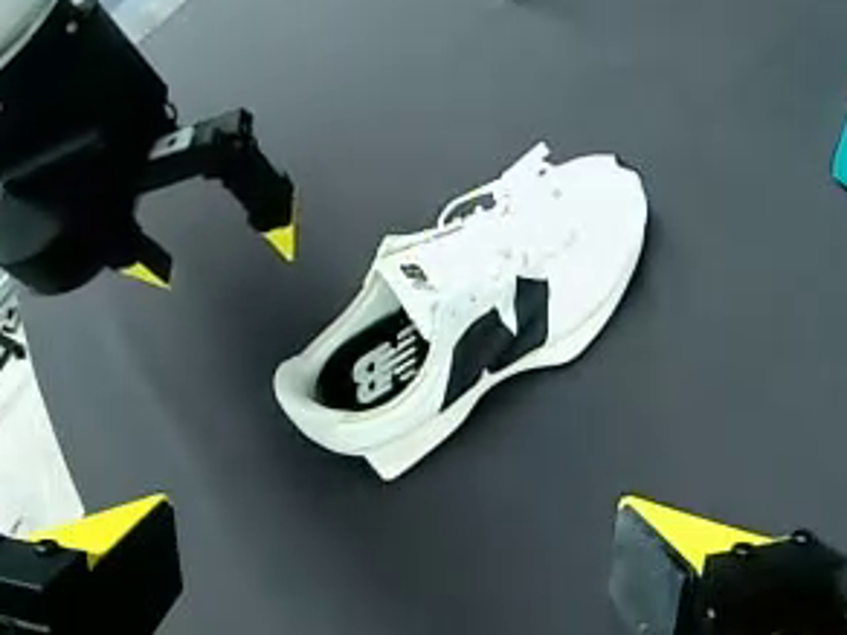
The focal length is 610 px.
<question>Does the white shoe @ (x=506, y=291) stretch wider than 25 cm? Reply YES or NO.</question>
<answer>NO</answer>
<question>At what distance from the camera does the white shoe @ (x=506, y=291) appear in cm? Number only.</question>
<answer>36.7</answer>
